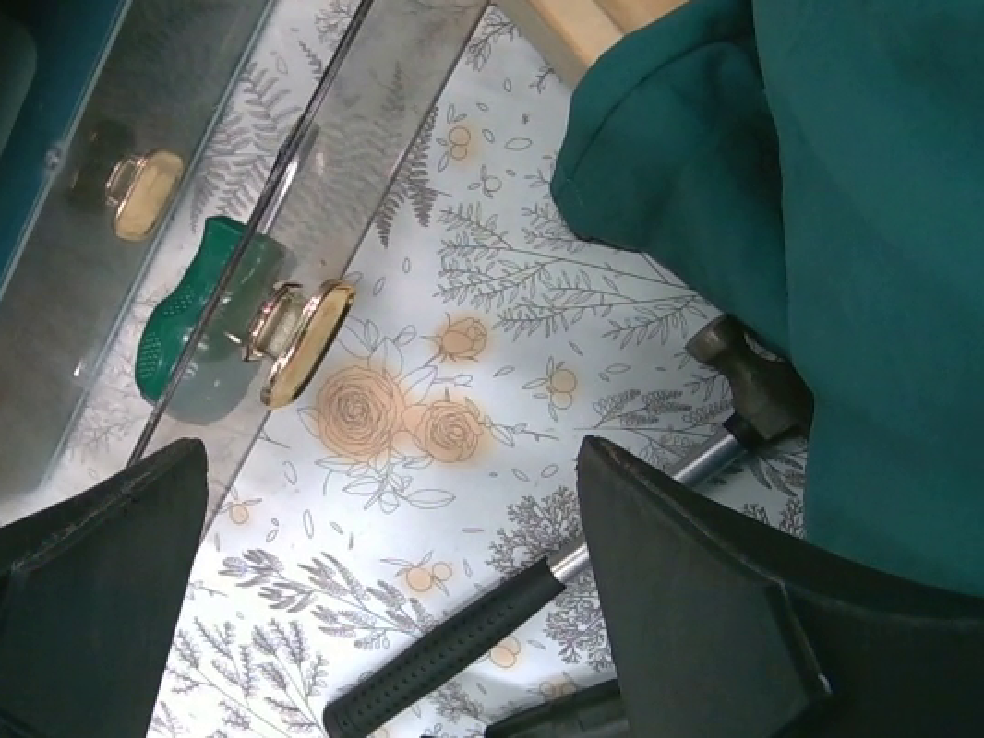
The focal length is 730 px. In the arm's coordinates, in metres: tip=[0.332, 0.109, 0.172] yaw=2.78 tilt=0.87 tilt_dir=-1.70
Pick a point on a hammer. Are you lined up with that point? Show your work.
Hammer: pixel (772, 399)
Where the gripper would land if it went straight down: (496, 397)
Error right in the picture ≈ 0.101 m
Error up in the picture ≈ 0.003 m
Picture right, in the arm's axes = (cos(yaw), sin(yaw)) = (cos(2.78), sin(2.78)) = (-0.935, 0.354)
Picture up, in the arm's axes = (-sin(yaw), cos(yaw)) = (-0.354, -0.935)
Move = error right × picture right + error up × picture up = 0.101 × (-0.935, 0.354) + 0.003 × (-0.354, -0.935) = (-0.095, 0.033) m
Target = tip + move = (0.332, 0.109) + (-0.095, 0.033) = (0.237, 0.142) m
Distance to move = √((-0.095)² + 0.033²) = 0.101 m
Lined up (within 0.02 m)? 0.101 ≥ 0.02, so no
